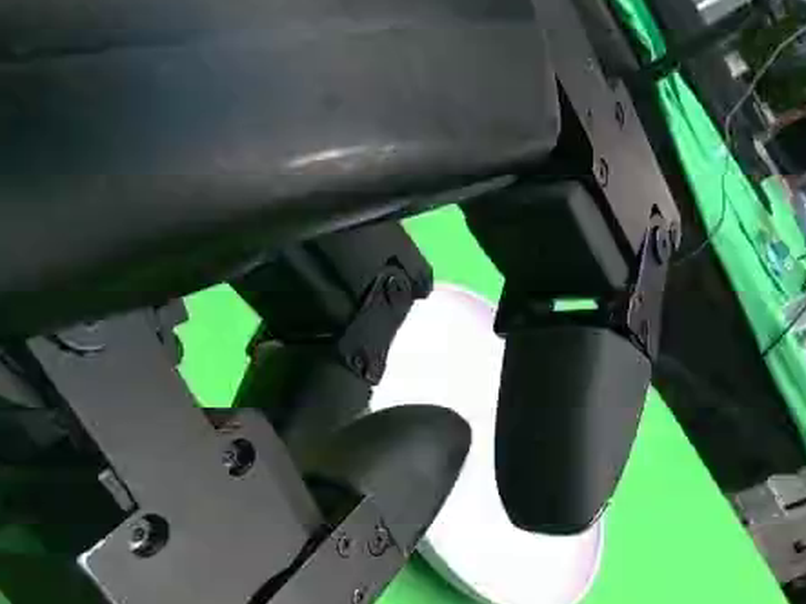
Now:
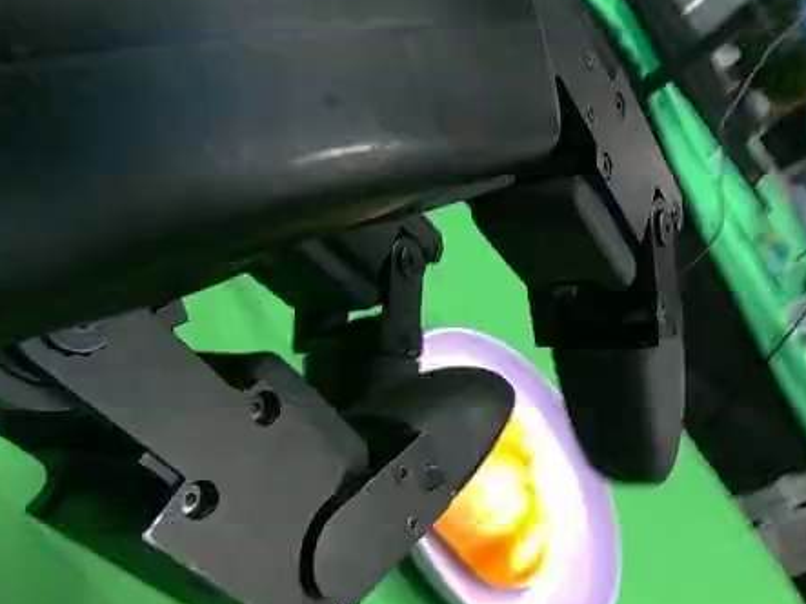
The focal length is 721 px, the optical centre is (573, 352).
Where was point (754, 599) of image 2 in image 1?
[738, 590]
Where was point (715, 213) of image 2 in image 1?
[717, 207]
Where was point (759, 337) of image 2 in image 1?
[756, 331]
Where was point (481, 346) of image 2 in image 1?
[468, 305]
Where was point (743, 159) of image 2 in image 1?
[747, 156]
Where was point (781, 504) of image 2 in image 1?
[770, 504]
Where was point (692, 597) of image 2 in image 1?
[676, 581]
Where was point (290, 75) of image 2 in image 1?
on the gripper
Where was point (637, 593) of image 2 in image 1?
[621, 571]
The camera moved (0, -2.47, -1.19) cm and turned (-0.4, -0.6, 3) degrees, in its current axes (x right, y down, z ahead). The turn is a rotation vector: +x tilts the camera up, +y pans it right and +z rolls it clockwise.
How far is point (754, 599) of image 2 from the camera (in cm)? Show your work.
Match in image 1: (738, 590)
Lens distortion: small
Corrected for the turn = (738, 590) rotated by (0.4, 0.6, -3) degrees = (758, 576)
Disparity in y = 576 - 599 = -23 px
Pixels from centre = 576 - 352 = 224 px
Depth = (focal length * move down - pixels from centre * move ahead) / disparity = (721 * (-2.47) - 224 * (-1.19)) / (-23) = (-1780.87 - (-266.56)) / (-23) = -1514.31 / (-23) = 65.8 cm
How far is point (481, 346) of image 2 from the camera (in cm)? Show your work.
Match in image 1: (468, 305)
Lens distortion: small
Corrected for the turn = (468, 305) rotated by (0.4, 0.6, -3) degrees = (473, 305)
Disparity in y = 305 - 346 = -41 px
Pixels from centre = 305 - 352 = -47 px
Depth = (focal length * move down - pixels from centre * move ahead) / disparity = (721 * (-2.47) - (-47) * (-1.19)) / (-41) = (-1780.87 - 55.93) / (-41) = -1836.8 / (-41) = 44.8 cm
